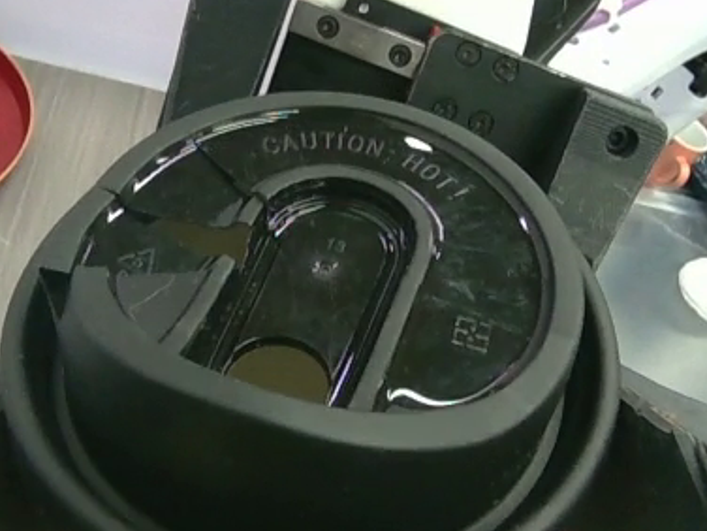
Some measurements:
front-most of the surface at <209, 64>, the surface at <403, 409>: surface at <403, 409>
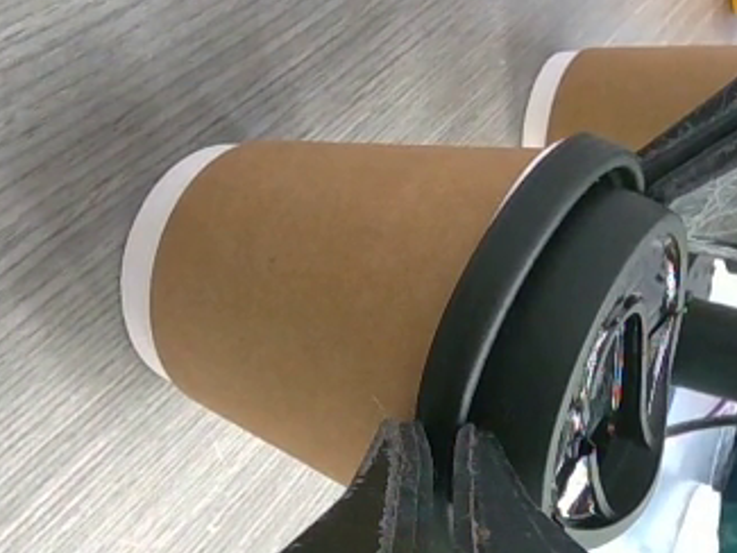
front-most of the surface at <7, 549>, the surface at <509, 304>: surface at <509, 304>
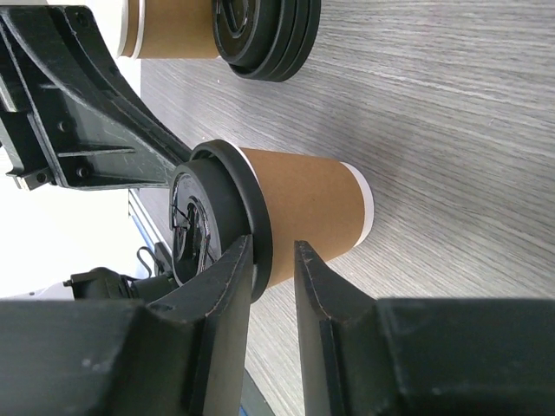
front-most of the surface at <286, 61>, the surface at <156, 248>: surface at <286, 61>
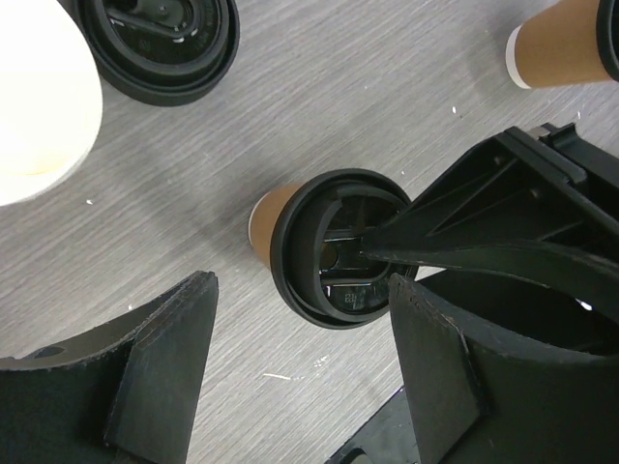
front-most of the surface at <1, 131>, the surface at <262, 140>: surface at <1, 131>
